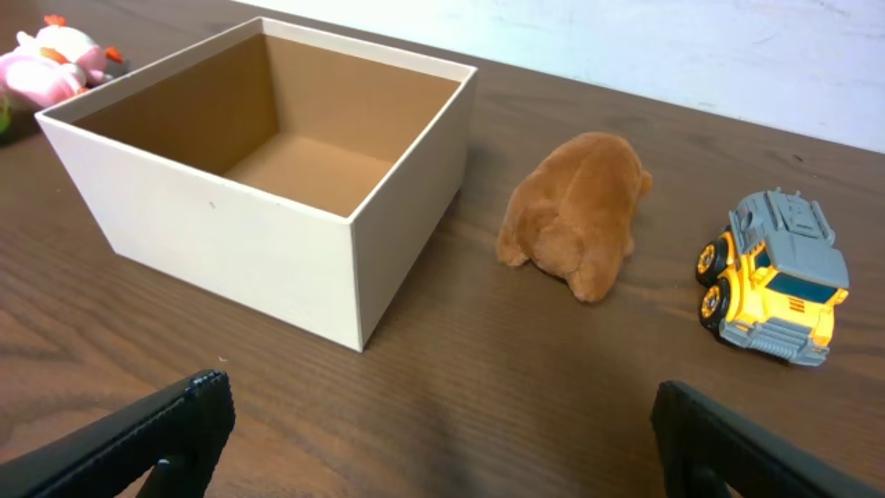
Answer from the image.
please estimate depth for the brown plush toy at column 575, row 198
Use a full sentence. The distance from the camera to the brown plush toy at column 575, row 198 is 10.7 inches.
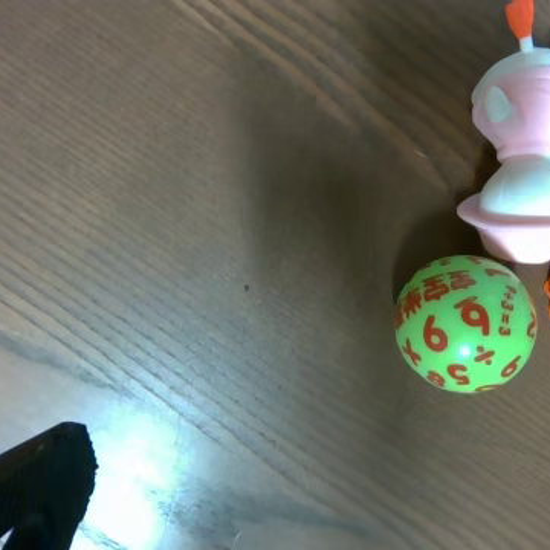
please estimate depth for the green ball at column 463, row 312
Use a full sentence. The distance from the camera to the green ball at column 463, row 312 is 8.3 inches.
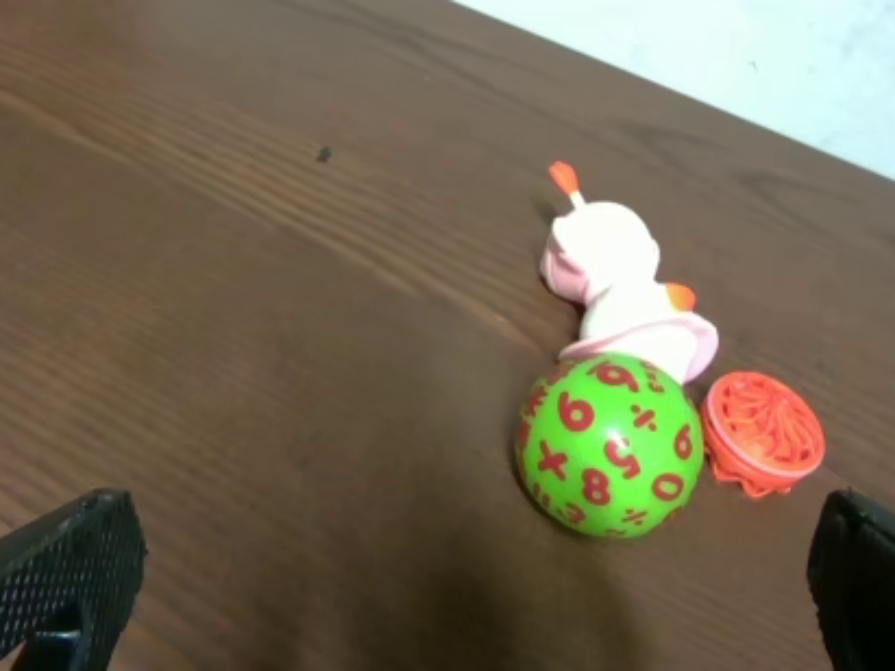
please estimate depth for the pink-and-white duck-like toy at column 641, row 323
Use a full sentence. The distance from the camera to the pink-and-white duck-like toy at column 641, row 323 is 11.6 inches.
